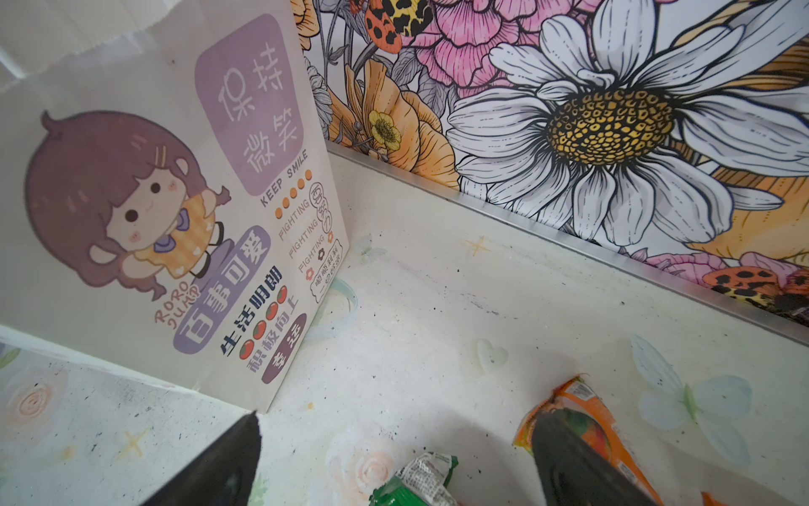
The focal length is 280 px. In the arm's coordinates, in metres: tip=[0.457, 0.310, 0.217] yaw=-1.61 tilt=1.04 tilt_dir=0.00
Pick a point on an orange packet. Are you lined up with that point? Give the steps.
Orange packet: at (591, 420)
Going straight down, the gripper lands at: (408, 450)
Offset right in the image ~ 0.140 m
Offset up in the image ~ 0.014 m
Image right, in the arm's axes = (cos(yaw), sin(yaw)) = (cos(-1.61), sin(-1.61)) = (-0.039, -0.999)
Image up, in the arm's axes = (-sin(yaw), cos(yaw)) = (0.999, -0.039)
Move = offset right * image right + offset up * image up = 0.140 * (-0.039, -0.999) + 0.014 * (0.999, -0.039) = (0.009, -0.140) m
New position = tip + move = (0.457, 0.310) + (0.009, -0.140) = (0.466, 0.170) m
Length of the move = sqrt(0.009**2 + (-0.140)**2) = 0.140 m
Lined up (within 0.02 m)? 0.140 >= 0.02, so no
